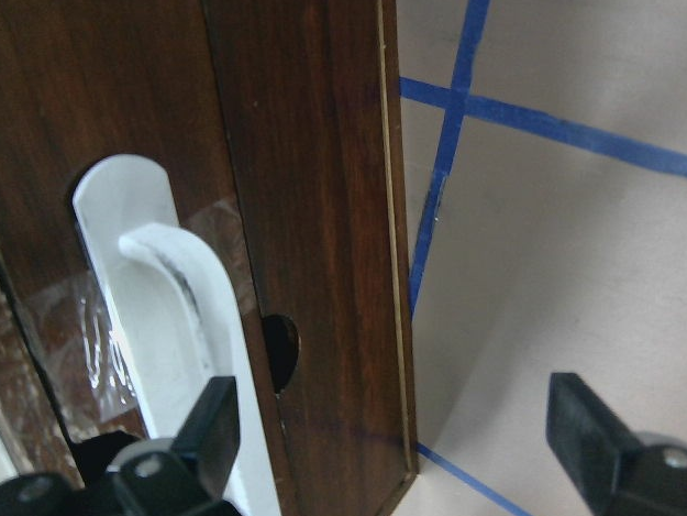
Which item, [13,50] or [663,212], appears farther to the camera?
[663,212]

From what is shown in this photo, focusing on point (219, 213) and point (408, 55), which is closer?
point (219, 213)

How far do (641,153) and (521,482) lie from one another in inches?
8.33

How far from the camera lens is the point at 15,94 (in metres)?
0.126

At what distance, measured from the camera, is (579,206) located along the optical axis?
22.6 cm

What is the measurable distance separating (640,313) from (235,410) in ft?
0.611

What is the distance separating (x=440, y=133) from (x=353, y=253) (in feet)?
0.240

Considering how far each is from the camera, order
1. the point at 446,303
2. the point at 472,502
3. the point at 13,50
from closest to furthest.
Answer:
1. the point at 13,50
2. the point at 446,303
3. the point at 472,502

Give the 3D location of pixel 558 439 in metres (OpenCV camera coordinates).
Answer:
(0.057, 0.048, 0.134)

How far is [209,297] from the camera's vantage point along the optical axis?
0.140 m

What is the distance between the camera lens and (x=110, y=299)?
150 mm

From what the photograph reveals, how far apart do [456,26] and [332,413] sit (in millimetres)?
195

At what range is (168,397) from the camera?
171mm

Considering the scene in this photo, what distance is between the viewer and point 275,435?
22.9 centimetres

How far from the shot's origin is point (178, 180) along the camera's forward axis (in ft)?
0.545

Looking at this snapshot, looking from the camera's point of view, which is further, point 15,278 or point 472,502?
point 472,502

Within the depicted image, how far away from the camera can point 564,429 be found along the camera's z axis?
0.130m

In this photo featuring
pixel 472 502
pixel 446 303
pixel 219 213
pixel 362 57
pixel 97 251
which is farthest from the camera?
pixel 472 502

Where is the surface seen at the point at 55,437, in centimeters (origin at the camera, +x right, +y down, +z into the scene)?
(-8.2, 5.1, 14.8)

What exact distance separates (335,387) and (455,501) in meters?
0.162

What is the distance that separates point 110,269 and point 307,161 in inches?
3.73

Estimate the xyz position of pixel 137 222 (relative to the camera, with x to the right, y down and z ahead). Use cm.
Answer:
(-6.0, -1.0, 15.2)

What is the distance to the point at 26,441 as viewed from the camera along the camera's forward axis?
0.466ft
